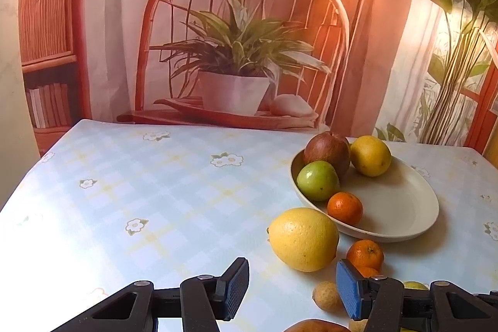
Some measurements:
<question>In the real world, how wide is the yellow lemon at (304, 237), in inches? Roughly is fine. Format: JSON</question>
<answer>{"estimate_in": 2}</answer>
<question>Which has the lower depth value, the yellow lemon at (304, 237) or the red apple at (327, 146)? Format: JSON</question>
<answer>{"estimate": "yellow lemon"}</answer>
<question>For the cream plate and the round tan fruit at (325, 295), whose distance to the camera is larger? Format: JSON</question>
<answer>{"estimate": "cream plate"}</answer>
